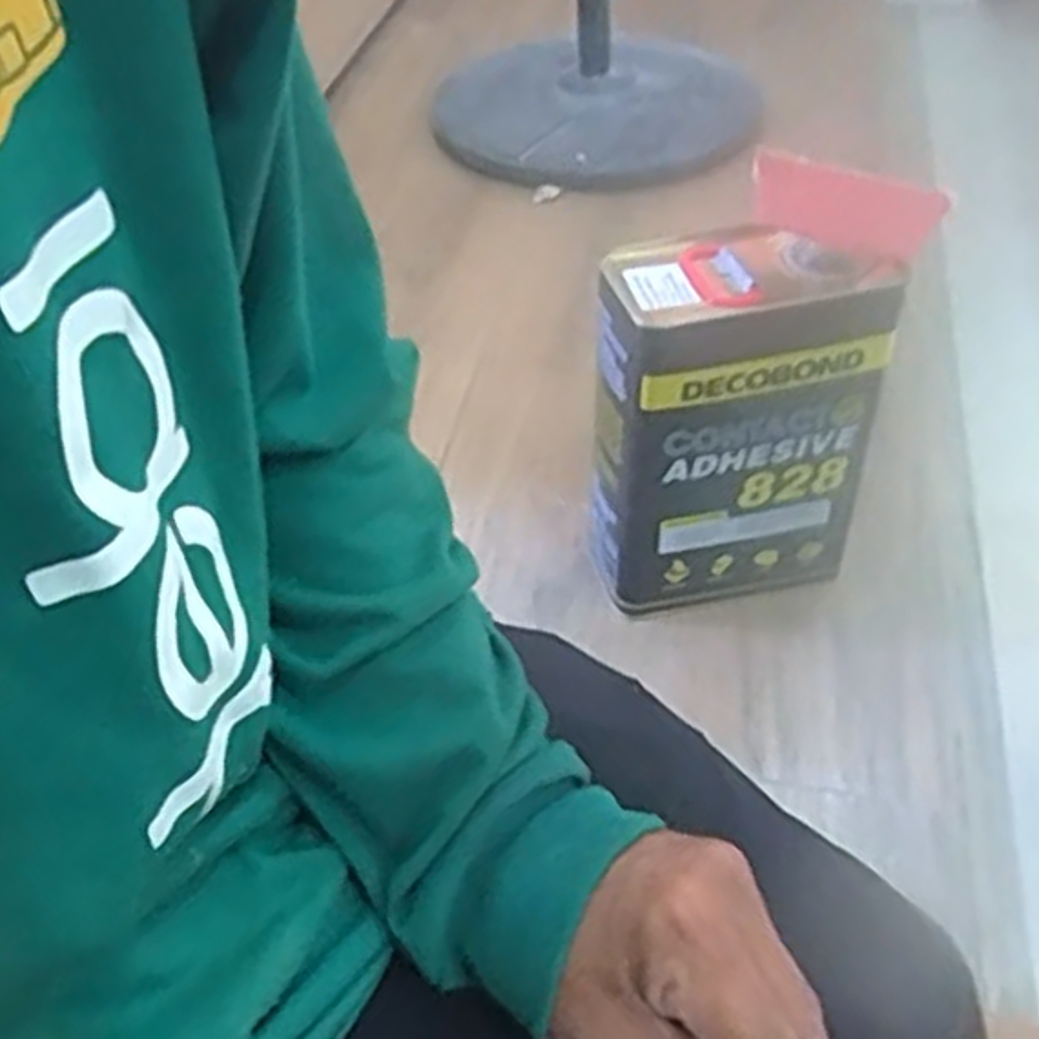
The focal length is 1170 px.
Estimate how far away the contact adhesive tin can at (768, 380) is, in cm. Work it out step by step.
Edges: (789, 153), (646, 614)
Physical size ≈ 30.9 cm
Size in the image = sqrt((789 - 646)^2 + (614 - 153)^2) = 483 px
Depth = focal length * physical size / size in the image = 1170 * 30.9 / 483 = 74.9 cm
